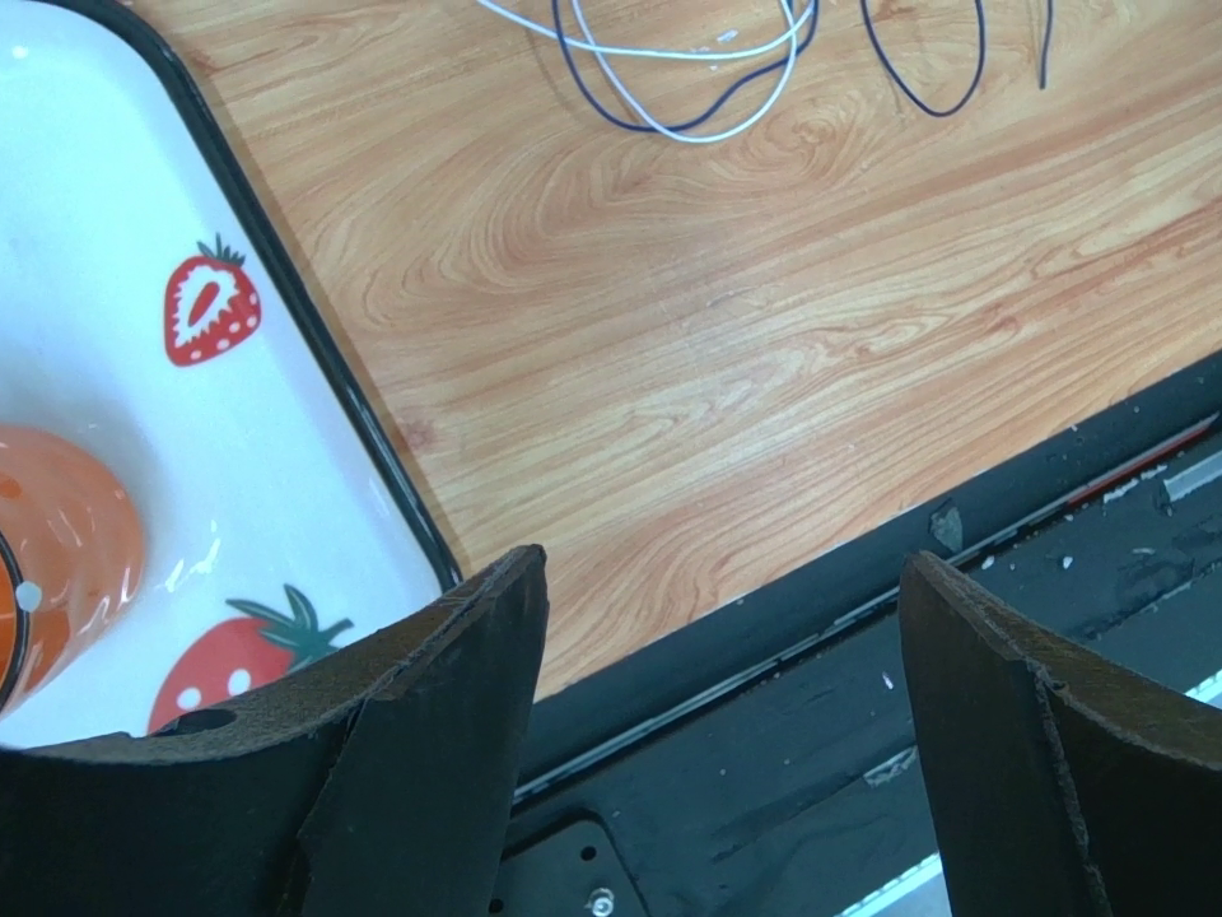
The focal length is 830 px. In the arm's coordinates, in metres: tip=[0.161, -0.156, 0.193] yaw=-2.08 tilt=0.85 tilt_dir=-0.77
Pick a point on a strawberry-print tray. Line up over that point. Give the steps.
Strawberry-print tray: at (112, 326)
Spot straight below the gripper: (592, 484)
Gap right in the picture: about -0.161 m
Gap up in the picture: about 0.056 m
Picture right, in the arm's axes = (cos(yaw), sin(yaw)) = (cos(-2.08), sin(-2.08)) = (-0.487, -0.873)
Picture up, in the arm's axes = (-sin(yaw), cos(yaw)) = (0.873, -0.487)
Move = gap right * picture right + gap up * picture up = -0.161 * (-0.487, -0.873) + 0.056 * (0.873, -0.487) = (0.127, 0.113) m
Target = tip + move = (0.161, -0.156) + (0.127, 0.113) = (0.288, -0.043) m
Length of the move = sqrt(0.127^2 + 0.113^2) = 0.170 m
Already lined up (within 0.02 m)? 0.170 >= 0.02, so no
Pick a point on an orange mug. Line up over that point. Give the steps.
Orange mug: at (22, 533)
Spot straight below the gripper: (592, 484)
Gap right in the picture: about -0.154 m
Gap up in the picture: about -0.003 m
Picture right, in the arm's axes = (cos(yaw), sin(yaw)) = (cos(-2.08), sin(-2.08)) = (-0.487, -0.873)
Picture up, in the arm's axes = (-sin(yaw), cos(yaw)) = (0.873, -0.487)
Move = gap right * picture right + gap up * picture up = -0.154 * (-0.487, -0.873) + (-0.003) * (0.873, -0.487) = (0.072, 0.136) m
Target = tip + move = (0.161, -0.156) + (0.072, 0.136) = (0.233, -0.020) m
Length of the move = sqrt(0.072^2 + 0.136^2) = 0.154 m
Already lined up (within 0.02 m)? 0.154 >= 0.02, so no
